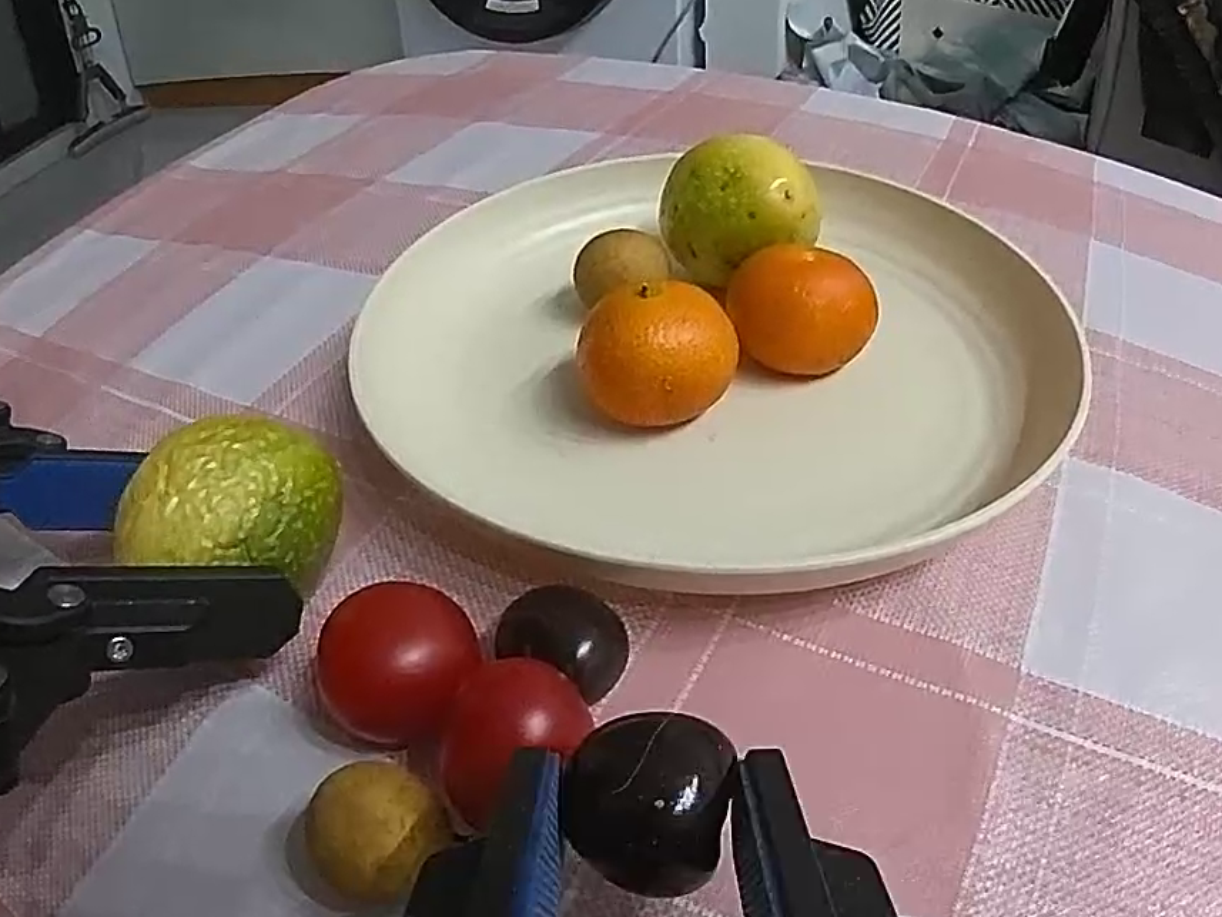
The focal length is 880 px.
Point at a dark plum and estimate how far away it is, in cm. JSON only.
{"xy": [655, 819], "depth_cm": 11.2}
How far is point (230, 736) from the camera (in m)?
0.17
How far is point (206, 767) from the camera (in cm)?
16.5
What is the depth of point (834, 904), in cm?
8.6
